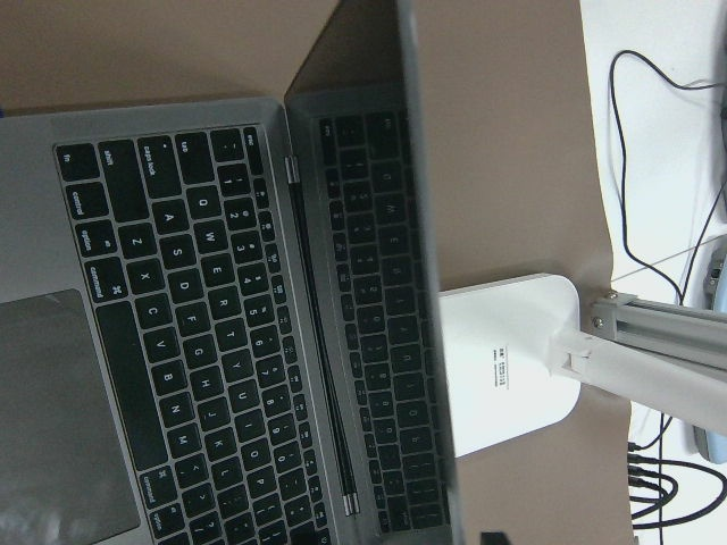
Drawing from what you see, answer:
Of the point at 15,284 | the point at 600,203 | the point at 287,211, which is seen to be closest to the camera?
the point at 15,284

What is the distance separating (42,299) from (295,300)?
0.134 m

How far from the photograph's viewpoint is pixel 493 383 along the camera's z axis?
38.7 centimetres

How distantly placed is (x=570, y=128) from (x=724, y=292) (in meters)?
0.430

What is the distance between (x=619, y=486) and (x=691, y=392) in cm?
22.3

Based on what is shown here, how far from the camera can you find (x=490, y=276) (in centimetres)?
39.7

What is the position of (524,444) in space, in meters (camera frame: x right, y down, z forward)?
(0.131, 0.139, 0.430)

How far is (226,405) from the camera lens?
1.022 ft

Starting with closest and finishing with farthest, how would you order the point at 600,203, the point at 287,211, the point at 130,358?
the point at 130,358 < the point at 287,211 < the point at 600,203

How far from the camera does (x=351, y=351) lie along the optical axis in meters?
0.344

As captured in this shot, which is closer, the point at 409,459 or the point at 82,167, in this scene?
the point at 82,167

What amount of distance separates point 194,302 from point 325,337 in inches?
3.31

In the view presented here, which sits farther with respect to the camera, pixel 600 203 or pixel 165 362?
pixel 600 203

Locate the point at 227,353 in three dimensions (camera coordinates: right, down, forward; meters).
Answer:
(-0.079, 0.046, 0.309)

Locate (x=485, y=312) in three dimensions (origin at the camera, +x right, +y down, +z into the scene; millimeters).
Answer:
(88, 27, 378)

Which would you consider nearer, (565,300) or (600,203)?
(565,300)

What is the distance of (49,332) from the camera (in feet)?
0.879

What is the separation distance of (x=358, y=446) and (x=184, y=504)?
11.3 centimetres

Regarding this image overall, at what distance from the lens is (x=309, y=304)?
329 mm

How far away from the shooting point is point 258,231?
0.310 metres

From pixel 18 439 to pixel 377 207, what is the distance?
9.25 inches

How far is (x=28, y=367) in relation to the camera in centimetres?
26.6

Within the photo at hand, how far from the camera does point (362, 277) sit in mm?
342
